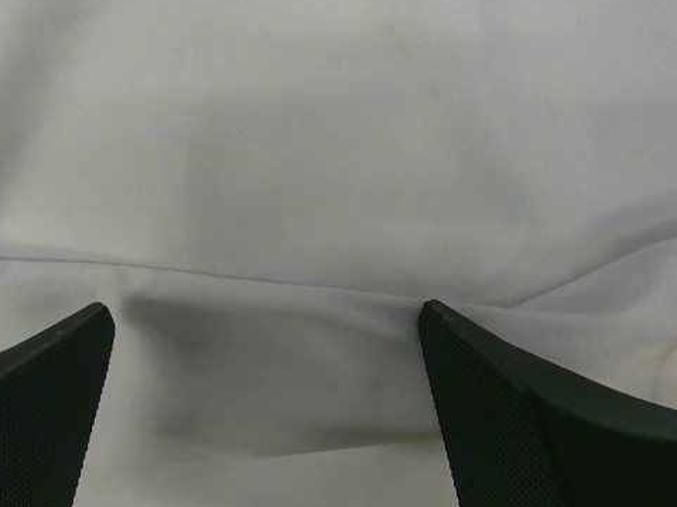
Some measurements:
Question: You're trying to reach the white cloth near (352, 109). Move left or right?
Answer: Right.

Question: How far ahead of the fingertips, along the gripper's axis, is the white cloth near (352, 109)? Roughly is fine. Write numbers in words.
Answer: Four centimetres.

